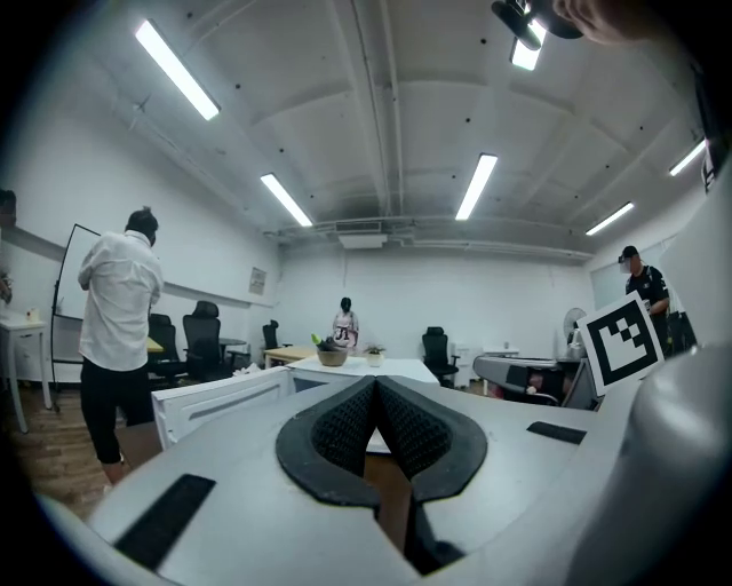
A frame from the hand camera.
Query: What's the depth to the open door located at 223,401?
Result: roughly 0.25 m
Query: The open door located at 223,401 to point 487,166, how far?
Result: roughly 2.63 m
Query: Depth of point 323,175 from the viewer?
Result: roughly 2.60 m
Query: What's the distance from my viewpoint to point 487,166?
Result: roughly 1.49 m
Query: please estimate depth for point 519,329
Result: roughly 3.12 m
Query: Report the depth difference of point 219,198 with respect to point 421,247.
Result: roughly -1.50 m
